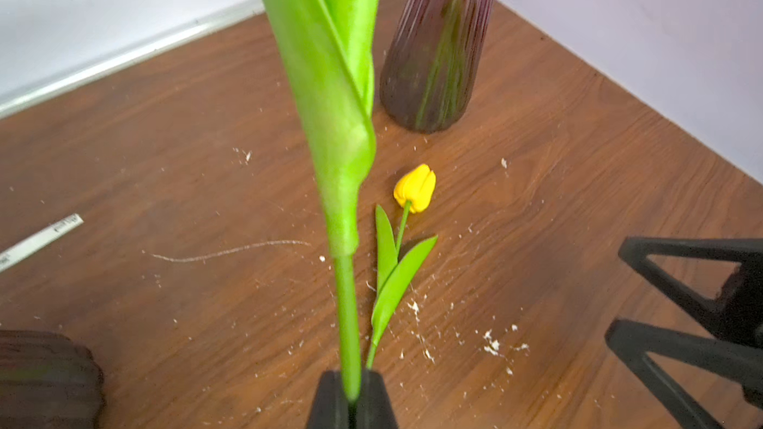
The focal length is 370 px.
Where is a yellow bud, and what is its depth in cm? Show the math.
Pixel: (415, 189)
Opposite edges: (399, 205), (435, 175)
Span in the image = √((435 − 399)² + (205 − 175)²) = 47 px
Physical span ≈ 4.6 cm
Distance from the camera = focal length × physical span ÷ span in the image = 370 × 4.6 ÷ 47 = 36.2 cm
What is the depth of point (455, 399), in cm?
28.9
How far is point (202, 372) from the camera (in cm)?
28.7
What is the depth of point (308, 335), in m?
0.306
